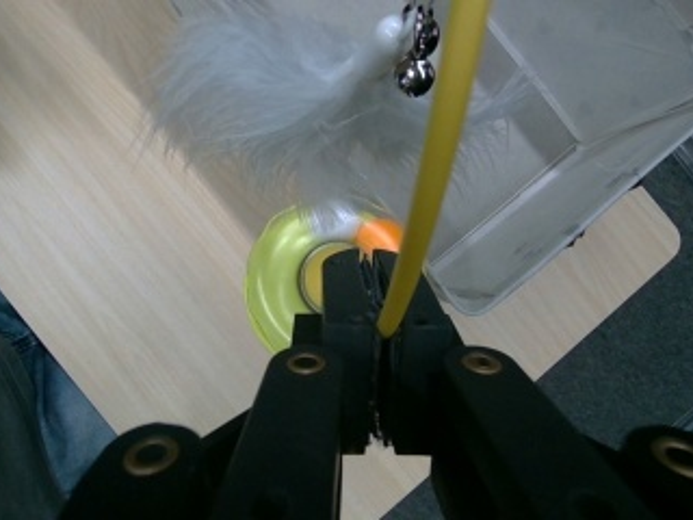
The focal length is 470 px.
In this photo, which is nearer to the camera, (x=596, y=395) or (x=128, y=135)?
(x=128, y=135)

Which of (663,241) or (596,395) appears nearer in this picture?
(663,241)

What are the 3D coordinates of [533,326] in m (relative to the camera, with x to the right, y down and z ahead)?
(0.198, 0.070, 0.510)

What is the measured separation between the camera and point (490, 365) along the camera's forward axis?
0.074 m

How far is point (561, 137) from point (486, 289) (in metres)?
0.272

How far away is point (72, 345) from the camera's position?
0.464 metres

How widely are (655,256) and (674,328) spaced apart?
2.721 feet

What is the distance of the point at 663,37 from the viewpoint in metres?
0.375

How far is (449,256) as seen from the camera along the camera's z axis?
1.637ft

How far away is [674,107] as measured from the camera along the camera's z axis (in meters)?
0.393

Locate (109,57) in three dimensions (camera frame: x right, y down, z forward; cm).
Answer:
(-25.0, -21.4, 48.2)

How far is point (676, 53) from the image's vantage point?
0.373 meters

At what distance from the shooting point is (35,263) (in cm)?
46.5

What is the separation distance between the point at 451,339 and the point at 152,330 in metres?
0.451

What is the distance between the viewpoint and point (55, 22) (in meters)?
0.479

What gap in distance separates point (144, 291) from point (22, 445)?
0.662 feet

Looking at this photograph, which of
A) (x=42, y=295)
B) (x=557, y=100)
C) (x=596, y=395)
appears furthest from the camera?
(x=596, y=395)
